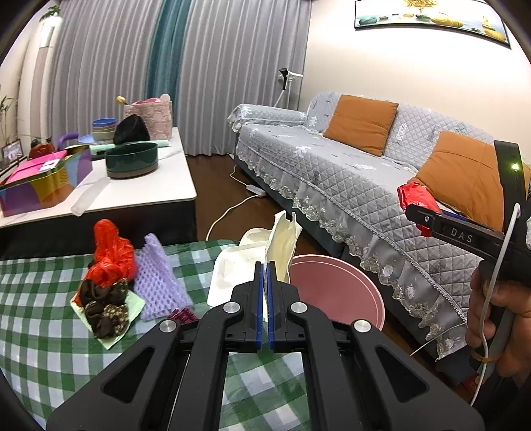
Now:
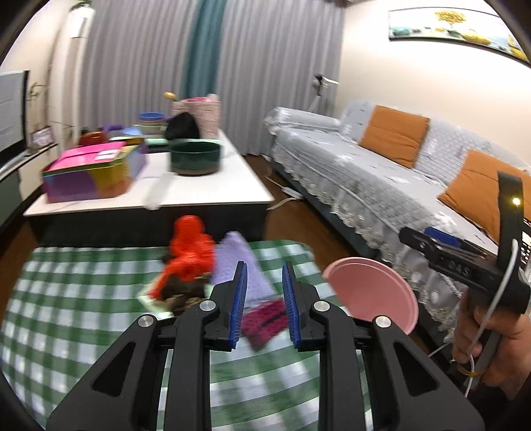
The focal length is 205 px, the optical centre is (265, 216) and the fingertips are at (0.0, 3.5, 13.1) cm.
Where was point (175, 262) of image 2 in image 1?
[93, 268]
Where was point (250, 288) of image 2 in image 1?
[165, 295]
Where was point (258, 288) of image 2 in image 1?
[172, 296]
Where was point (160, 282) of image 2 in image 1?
[80, 289]
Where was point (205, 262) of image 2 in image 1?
[121, 267]
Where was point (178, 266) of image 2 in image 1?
[93, 272]
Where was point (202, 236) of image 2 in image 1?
[121, 240]
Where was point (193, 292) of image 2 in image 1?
[106, 299]
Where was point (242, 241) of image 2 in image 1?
[156, 245]
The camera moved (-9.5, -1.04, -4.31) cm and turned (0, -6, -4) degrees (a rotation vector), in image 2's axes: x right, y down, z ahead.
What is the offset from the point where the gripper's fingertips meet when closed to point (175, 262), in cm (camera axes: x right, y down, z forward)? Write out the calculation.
In image 1: (93, 268)
Lens distortion: too large to triangulate
Depth ≈ 27.8 cm
Right of the camera ≈ -13.4 cm
Down from the camera ≈ 6.9 cm
Offset = (right, down, depth) - fingertips = (-13.4, 6.9, 27.8) - (0.0, 3.5, 13.1) = (-13.4, 3.4, 14.7) cm
Between the fingers? no
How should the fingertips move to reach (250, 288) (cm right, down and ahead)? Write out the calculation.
In image 1: (165, 295)
Lens distortion: too large to triangulate
Depth ≈ 30.4 cm
Right of the camera ≈ -2.4 cm
Down from the camera ≈ 11.2 cm
Offset = (right, down, depth) - fingertips = (-2.4, 11.2, 30.4) - (0.0, 3.5, 13.1) = (-2.4, 7.7, 17.3) cm
Between the fingers? no
